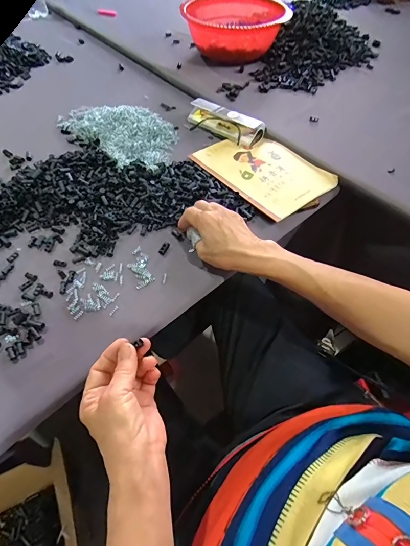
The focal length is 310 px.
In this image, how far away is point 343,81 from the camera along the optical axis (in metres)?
0.713

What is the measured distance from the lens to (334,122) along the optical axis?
1.954ft

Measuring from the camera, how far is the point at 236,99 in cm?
63.7

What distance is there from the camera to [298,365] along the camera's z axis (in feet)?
1.386

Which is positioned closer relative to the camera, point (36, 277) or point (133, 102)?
point (36, 277)

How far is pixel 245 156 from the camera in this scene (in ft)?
1.773

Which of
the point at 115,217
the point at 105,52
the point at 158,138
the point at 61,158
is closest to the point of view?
the point at 115,217

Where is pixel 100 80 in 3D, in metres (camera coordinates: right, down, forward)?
(-0.254, -0.469, 0.754)

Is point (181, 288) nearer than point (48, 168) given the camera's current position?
Yes

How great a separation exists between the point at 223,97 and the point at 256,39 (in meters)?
0.204

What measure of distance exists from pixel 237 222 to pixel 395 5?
1133 mm

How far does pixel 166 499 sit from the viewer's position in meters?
0.259

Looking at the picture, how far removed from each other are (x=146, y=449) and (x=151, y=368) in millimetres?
80

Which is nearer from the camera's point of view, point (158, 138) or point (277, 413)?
point (277, 413)

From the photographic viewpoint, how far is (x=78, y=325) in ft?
1.237

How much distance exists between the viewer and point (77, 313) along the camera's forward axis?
38.1 cm

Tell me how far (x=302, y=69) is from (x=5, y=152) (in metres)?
0.643

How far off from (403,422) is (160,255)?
349 millimetres

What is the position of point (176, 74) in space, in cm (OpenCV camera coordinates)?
(-6.6, -46.0, 71.7)

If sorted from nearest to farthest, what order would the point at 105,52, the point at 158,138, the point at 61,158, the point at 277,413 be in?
the point at 277,413 → the point at 61,158 → the point at 158,138 → the point at 105,52

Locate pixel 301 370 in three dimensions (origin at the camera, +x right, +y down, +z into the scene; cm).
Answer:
(12.8, 13.0, 41.8)

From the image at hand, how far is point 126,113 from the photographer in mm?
594

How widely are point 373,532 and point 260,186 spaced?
0.422 meters
